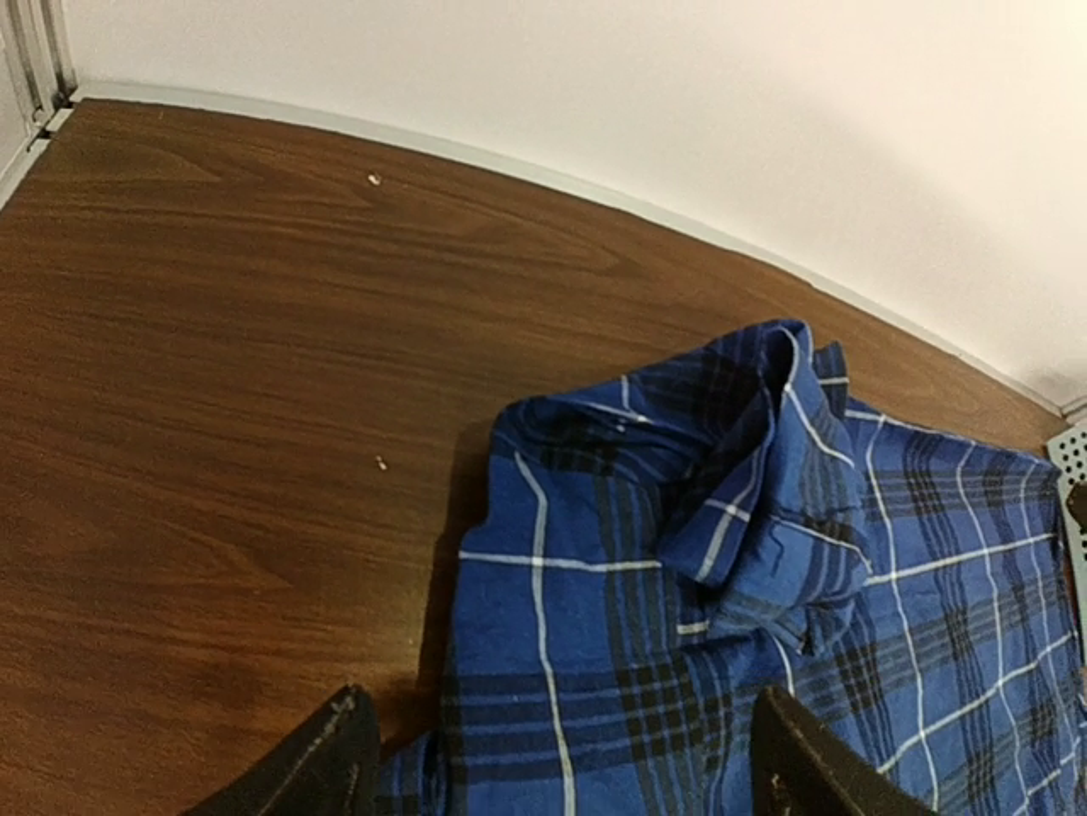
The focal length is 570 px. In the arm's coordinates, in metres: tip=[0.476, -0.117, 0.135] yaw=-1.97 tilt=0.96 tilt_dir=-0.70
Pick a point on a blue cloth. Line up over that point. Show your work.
Blue cloth: pixel (710, 531)
Spot straight below the gripper: (450, 704)
Offset right in the image ≈ 0.095 m
Offset up in the image ≈ 0.066 m
Image right, in the arm's axes = (cos(yaw), sin(yaw)) = (cos(-1.97), sin(-1.97)) = (-0.389, -0.921)
Image up, in the arm's axes = (-sin(yaw), cos(yaw)) = (0.921, -0.389)
Move = offset right × image right + offset up × image up = 0.095 × (-0.389, -0.921) + 0.066 × (0.921, -0.389) = (0.024, -0.113) m
New position = tip + move = (0.476, -0.117) + (0.024, -0.113) = (0.500, -0.230) m
Length of the move = √(0.024² + (-0.113)²) = 0.116 m
Already lined up (within 0.02 m)? 0.116 ≥ 0.02, so no
